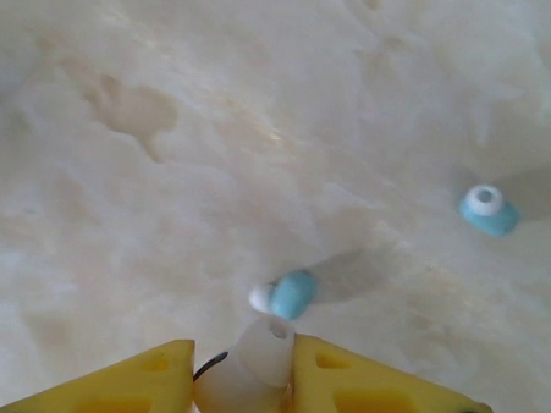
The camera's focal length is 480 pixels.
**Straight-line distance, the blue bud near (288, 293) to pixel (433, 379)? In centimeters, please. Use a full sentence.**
Going straight from the blue bud near (288, 293) to pixel (433, 379) covers 7.5 cm.

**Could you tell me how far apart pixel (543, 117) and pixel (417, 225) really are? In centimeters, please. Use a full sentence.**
Going straight from pixel (543, 117) to pixel (417, 225) covers 6.4 cm.

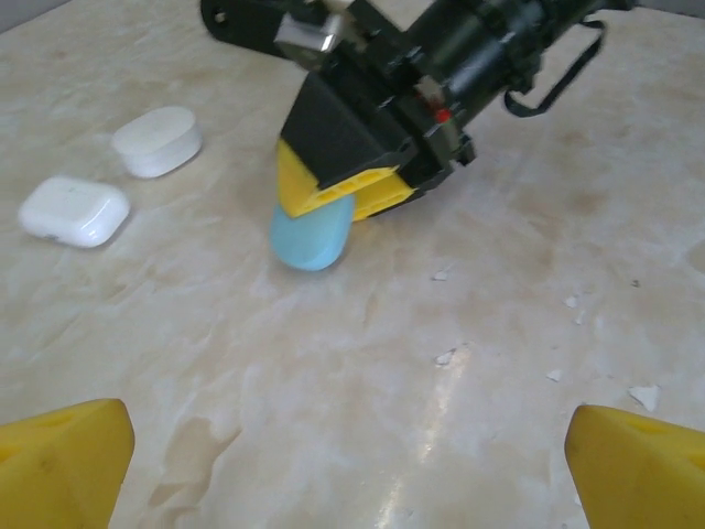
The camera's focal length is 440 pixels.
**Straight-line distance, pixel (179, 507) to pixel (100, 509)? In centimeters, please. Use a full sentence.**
Going straight from pixel (179, 507) to pixel (100, 509) covers 10.7 cm.

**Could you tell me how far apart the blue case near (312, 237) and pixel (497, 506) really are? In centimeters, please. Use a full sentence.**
Going straight from the blue case near (312, 237) to pixel (497, 506) covers 15.0 cm.

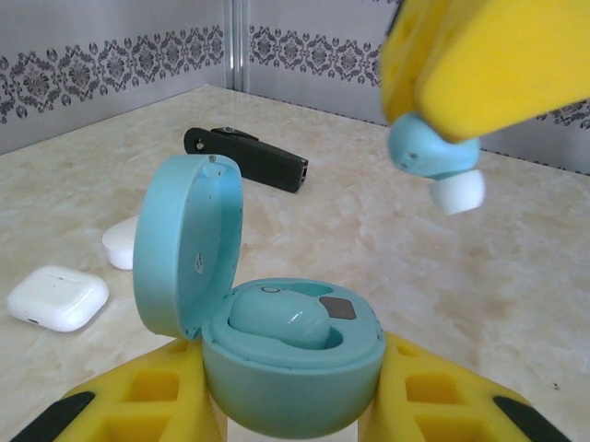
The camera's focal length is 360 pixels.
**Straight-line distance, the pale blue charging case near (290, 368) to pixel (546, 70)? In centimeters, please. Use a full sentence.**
Going straight from the pale blue charging case near (290, 368) to pixel (546, 70) covers 7.0 cm.

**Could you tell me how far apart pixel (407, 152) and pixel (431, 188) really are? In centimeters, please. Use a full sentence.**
Going straight from pixel (407, 152) to pixel (431, 188) covers 1.3 cm.

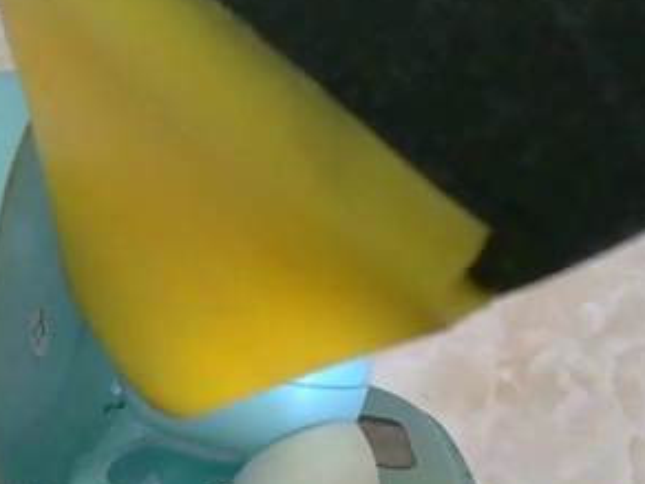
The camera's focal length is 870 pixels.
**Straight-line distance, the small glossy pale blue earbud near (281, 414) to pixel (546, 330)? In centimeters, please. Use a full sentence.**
Going straight from the small glossy pale blue earbud near (281, 414) to pixel (546, 330) covers 22.3 cm.

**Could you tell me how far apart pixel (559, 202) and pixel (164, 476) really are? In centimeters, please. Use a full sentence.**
Going straight from pixel (559, 202) to pixel (164, 476) covers 4.9 cm.

